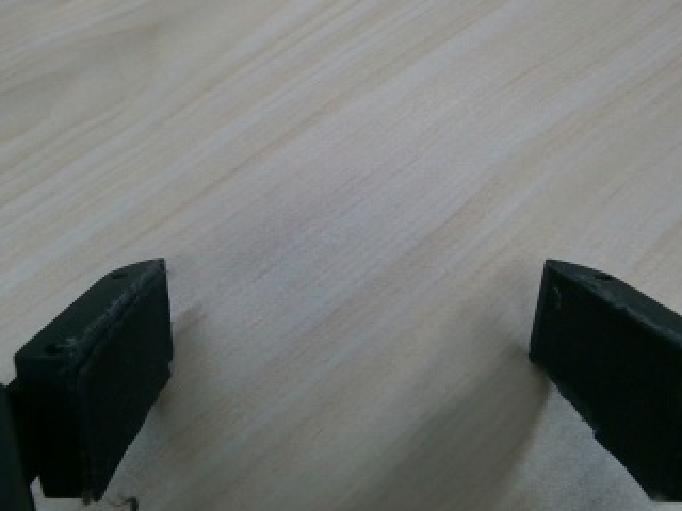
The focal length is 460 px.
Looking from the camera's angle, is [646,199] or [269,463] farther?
[646,199]

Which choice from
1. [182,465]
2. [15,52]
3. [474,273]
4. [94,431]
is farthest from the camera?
[15,52]

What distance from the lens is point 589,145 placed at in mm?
132

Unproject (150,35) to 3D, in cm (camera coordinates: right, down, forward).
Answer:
(-6.1, -7.0, 14.2)

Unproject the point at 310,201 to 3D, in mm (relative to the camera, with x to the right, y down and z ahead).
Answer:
(-8, -14, 120)

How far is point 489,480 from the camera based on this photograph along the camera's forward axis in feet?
0.315

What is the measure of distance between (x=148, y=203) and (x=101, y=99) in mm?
40

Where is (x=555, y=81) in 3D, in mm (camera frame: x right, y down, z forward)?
(64, -52, 142)

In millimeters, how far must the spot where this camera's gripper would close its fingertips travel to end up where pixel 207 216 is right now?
40

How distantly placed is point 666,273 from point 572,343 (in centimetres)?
5.2

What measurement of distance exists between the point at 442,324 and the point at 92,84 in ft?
0.396

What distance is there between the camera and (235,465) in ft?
0.309

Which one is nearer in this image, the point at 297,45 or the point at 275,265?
the point at 275,265

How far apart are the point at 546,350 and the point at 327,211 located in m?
0.059

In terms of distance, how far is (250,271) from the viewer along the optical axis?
11.1cm

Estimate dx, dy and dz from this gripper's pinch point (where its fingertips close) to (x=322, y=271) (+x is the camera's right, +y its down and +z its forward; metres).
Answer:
(-0.007, -0.004, -0.001)

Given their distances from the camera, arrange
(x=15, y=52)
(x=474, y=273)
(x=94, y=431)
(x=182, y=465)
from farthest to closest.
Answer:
(x=15, y=52) > (x=474, y=273) > (x=182, y=465) > (x=94, y=431)

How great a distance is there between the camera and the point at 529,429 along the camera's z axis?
0.100 metres

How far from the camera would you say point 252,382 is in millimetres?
101

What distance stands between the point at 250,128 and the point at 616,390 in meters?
0.104

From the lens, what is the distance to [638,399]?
7.1cm

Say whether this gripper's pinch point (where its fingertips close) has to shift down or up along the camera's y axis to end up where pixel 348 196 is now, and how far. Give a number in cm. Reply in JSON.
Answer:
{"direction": "up", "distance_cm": 2.3}

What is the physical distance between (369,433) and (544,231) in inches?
2.63

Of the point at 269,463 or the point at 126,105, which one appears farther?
the point at 126,105

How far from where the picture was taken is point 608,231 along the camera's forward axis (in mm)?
122

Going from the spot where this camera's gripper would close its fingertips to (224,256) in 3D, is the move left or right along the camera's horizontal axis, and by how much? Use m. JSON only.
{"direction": "left", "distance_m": 0.031}

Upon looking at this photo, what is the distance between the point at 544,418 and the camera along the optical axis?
0.102 m
